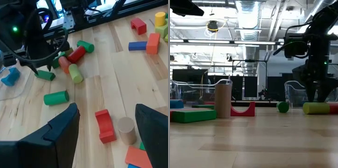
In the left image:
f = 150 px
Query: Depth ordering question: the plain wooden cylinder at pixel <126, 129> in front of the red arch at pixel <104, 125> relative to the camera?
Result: Yes
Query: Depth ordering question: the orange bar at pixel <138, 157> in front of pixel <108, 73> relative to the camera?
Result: Yes
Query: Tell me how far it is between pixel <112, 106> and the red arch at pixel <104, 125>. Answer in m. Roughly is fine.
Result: 0.06 m
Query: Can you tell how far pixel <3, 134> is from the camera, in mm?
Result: 408 mm
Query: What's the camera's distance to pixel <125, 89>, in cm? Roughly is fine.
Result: 38 cm
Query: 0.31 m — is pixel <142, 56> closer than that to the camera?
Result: No
